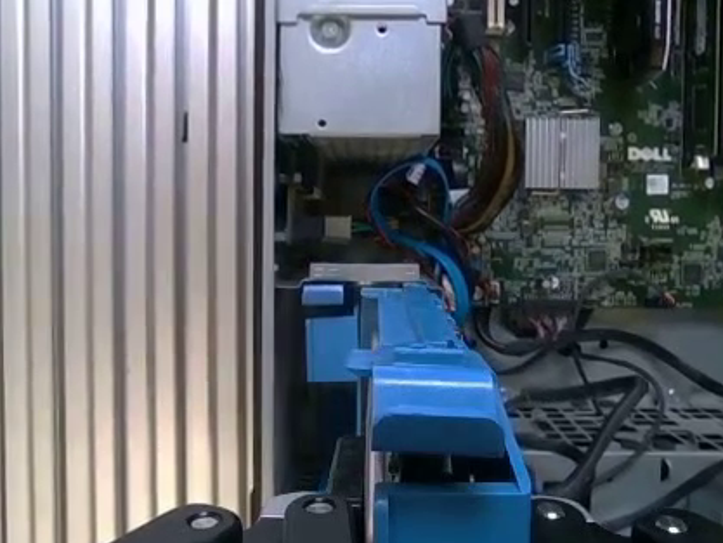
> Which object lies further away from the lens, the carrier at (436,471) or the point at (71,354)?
The point at (71,354)
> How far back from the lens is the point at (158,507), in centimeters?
About 44.9 cm
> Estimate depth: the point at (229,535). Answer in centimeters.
About 10.6 cm
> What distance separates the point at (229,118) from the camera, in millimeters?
About 430 mm
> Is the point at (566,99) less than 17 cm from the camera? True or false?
False
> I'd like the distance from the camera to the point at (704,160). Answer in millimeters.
About 384 mm
